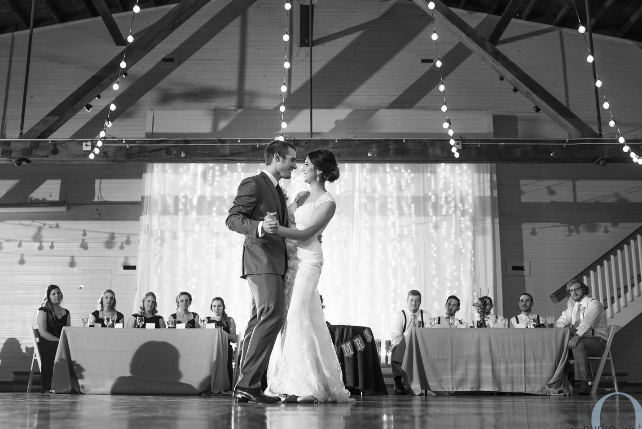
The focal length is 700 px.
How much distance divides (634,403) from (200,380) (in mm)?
3602

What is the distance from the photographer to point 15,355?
9591 millimetres

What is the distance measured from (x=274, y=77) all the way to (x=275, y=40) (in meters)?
0.62

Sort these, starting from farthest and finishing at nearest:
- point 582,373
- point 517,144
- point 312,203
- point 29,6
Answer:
point 29,6
point 517,144
point 582,373
point 312,203

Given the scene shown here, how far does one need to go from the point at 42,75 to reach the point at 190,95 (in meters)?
2.27

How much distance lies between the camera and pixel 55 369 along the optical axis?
590 centimetres

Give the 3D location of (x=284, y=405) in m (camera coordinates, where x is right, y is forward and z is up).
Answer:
(-0.15, 2.98, -0.81)

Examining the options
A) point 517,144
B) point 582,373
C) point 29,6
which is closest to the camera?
point 582,373

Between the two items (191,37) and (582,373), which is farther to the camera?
(191,37)

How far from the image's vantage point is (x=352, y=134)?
10204 mm

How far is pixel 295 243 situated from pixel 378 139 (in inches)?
201

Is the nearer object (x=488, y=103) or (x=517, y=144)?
(x=517, y=144)

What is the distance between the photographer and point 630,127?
1049 centimetres

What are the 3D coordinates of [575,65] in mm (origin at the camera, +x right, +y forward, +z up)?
(3916, 10763, 2286)

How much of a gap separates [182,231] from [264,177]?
21.0ft

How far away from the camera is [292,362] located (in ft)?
11.1

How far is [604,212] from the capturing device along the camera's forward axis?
1030 centimetres

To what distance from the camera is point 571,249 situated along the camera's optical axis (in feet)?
33.4

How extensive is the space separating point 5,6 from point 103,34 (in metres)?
1.42

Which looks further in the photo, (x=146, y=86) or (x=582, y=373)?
(x=146, y=86)

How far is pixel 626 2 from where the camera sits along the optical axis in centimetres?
995

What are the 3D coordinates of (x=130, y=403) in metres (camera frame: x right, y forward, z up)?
(-0.84, 3.07, -0.83)

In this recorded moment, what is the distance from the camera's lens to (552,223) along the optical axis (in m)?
10.2
